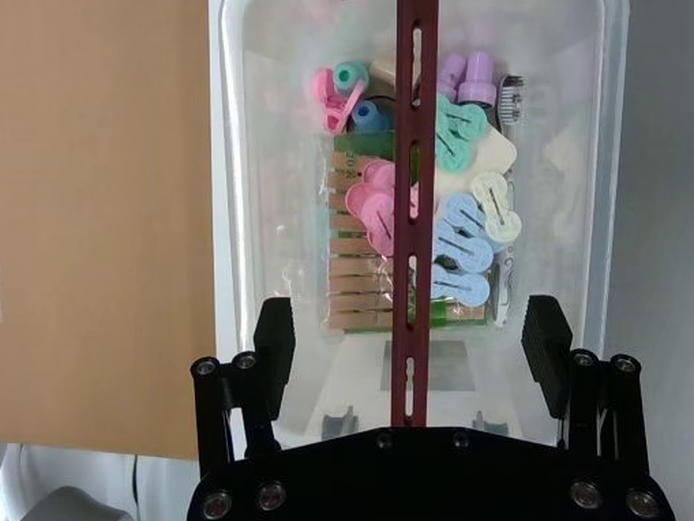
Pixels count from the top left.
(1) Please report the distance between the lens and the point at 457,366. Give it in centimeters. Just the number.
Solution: 38.0
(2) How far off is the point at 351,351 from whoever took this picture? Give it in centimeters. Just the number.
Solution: 40.1
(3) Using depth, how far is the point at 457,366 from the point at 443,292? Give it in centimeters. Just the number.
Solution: 5.4
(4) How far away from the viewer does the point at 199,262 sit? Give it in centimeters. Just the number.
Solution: 50.0
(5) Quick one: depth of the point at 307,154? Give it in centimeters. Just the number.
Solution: 40.1
